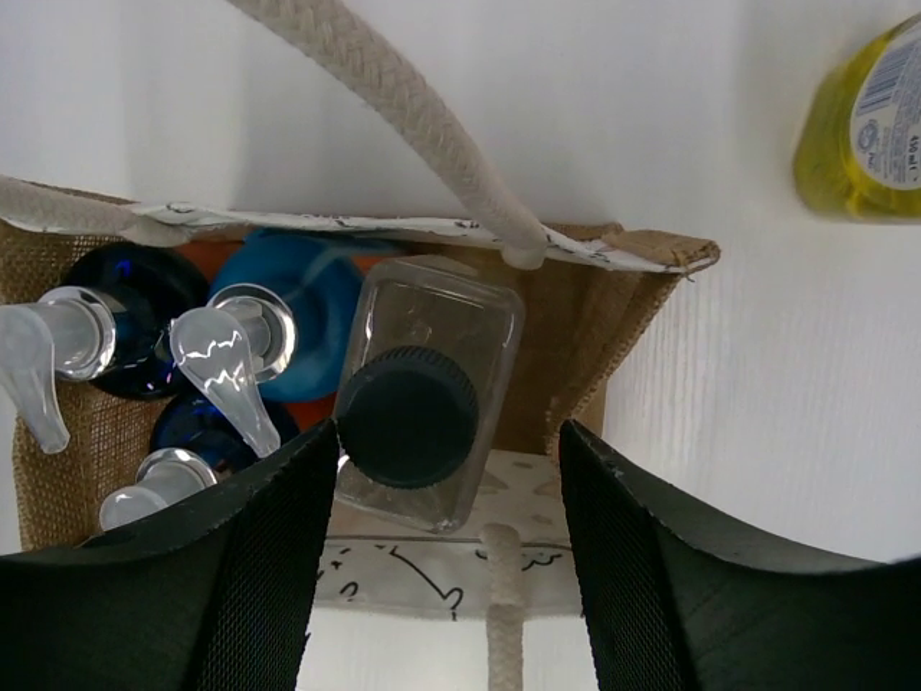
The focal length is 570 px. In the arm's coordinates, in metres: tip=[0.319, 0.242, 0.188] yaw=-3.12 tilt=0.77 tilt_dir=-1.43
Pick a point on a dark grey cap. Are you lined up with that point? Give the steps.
Dark grey cap: pixel (415, 411)
Spot straight below the gripper: (446, 426)
Offset right in the picture ≈ -0.006 m
Offset up in the picture ≈ 0.007 m
Picture right, in the arm's axes = (cos(yaw), sin(yaw)) = (cos(-3.12), sin(-3.12)) = (-1.000, -0.022)
Picture up, in the arm's axes = (-sin(yaw), cos(yaw)) = (0.022, -1.000)
Move = offset right * picture right + offset up * picture up = -0.006 * (-1.000, -0.022) + 0.007 * (0.022, -1.000) = (0.006, -0.007) m
Goal = tip + move = (0.319, 0.242) + (0.006, -0.007) = (0.325, 0.235) m
Distance to move = sqrt(0.006^2 + (-0.007)^2) = 0.009 m
Lined up (within 0.02 m)? 0.009 < 0.02, so yes
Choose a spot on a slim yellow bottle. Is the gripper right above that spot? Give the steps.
Slim yellow bottle: pixel (871, 130)
Spot straight below the gripper: (446, 426)
Offset right in the picture ≈ 0.160 m
Offset up in the picture ≈ 0.102 m
Picture right, in the arm's axes = (cos(yaw), sin(yaw)) = (cos(-3.12), sin(-3.12)) = (-1.000, -0.022)
Picture up, in the arm's axes = (-sin(yaw), cos(yaw)) = (0.022, -1.000)
Move = offset right * picture right + offset up * picture up = 0.160 * (-1.000, -0.022) + 0.102 * (0.022, -1.000) = (-0.158, -0.106) m
Goal = tip + move = (0.319, 0.242) + (-0.158, -0.106) = (0.161, 0.136) m
Distance to move = sqrt((-0.158)^2 + (-0.106)^2) = 0.190 m
Lined up (within 0.02 m)? 0.190 >= 0.02, so no
